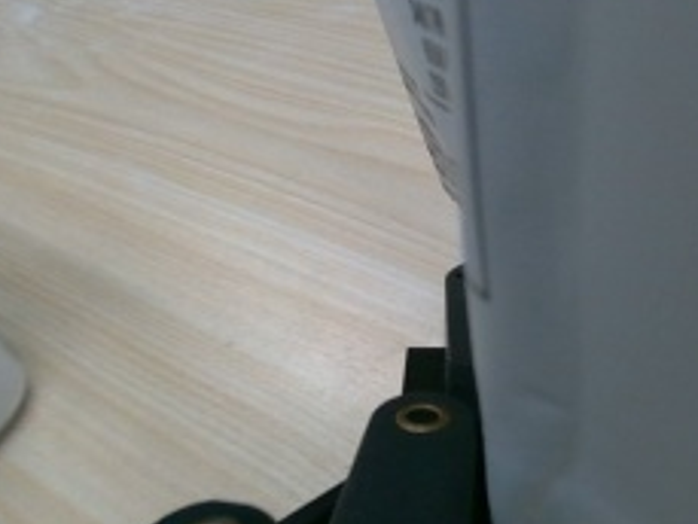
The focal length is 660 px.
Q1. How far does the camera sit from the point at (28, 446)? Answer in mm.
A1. Estimated at 188 millimetres.

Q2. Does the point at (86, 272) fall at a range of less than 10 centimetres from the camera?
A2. no

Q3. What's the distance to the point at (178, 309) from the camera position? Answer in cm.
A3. That's 21 centimetres.

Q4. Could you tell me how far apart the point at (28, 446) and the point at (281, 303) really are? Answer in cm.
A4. About 8 centimetres apart.

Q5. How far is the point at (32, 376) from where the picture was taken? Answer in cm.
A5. 21 centimetres.

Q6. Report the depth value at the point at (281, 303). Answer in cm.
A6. Estimated at 21 centimetres.

